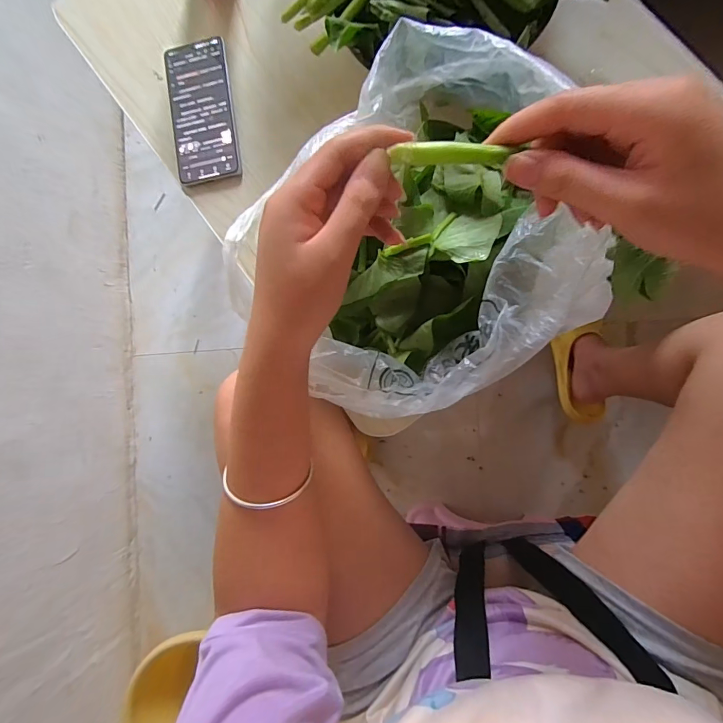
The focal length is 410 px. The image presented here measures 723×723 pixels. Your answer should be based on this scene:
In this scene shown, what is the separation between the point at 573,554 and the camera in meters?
0.459

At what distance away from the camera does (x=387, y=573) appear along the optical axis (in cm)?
41.7

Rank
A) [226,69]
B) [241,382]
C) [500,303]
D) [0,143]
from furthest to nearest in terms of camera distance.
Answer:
[0,143] > [226,69] > [500,303] > [241,382]

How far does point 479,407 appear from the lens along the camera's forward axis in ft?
2.741

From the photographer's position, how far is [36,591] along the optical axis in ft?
2.212

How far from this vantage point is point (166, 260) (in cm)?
96.1

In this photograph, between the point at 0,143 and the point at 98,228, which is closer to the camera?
the point at 0,143

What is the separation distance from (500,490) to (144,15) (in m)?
0.924

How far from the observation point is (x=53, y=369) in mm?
743

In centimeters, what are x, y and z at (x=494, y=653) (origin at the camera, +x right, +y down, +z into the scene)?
(11.6, 25.4, 35.7)

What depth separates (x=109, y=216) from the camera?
92.9 cm

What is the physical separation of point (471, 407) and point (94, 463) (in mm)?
767

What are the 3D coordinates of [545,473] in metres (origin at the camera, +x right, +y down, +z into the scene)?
(0.361, 0.219, 0.803)

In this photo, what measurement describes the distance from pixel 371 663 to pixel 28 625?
0.621 meters

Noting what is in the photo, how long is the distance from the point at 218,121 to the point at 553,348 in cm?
66.3

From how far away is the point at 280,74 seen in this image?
0.470 meters

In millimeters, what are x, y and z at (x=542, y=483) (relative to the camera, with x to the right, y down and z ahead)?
(355, 240, 804)

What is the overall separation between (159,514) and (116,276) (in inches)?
21.50

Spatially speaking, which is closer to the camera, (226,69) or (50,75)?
(226,69)

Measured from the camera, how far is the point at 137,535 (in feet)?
2.971

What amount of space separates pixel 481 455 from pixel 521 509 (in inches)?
4.92

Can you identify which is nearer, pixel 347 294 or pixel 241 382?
pixel 241 382

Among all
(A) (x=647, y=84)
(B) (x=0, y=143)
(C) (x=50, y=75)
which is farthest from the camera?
(C) (x=50, y=75)
